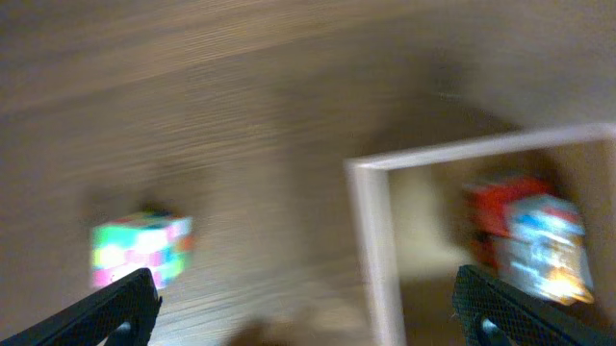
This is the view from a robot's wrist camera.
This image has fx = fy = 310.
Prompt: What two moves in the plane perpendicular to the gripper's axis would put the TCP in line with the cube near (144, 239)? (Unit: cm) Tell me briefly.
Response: Go 14.6 centimeters to the left and 10.2 centimeters down.

